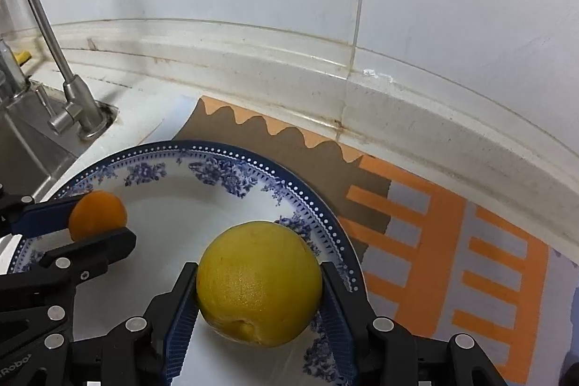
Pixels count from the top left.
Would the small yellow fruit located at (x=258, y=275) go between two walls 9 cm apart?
yes

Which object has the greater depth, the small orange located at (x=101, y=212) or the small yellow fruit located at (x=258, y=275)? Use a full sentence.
Comparing the small orange located at (x=101, y=212) with the small yellow fruit located at (x=258, y=275), the object at greater depth is the small orange.

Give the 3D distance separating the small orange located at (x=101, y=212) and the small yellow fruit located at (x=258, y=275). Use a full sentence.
The small orange located at (x=101, y=212) and the small yellow fruit located at (x=258, y=275) are 10.1 cm apart.

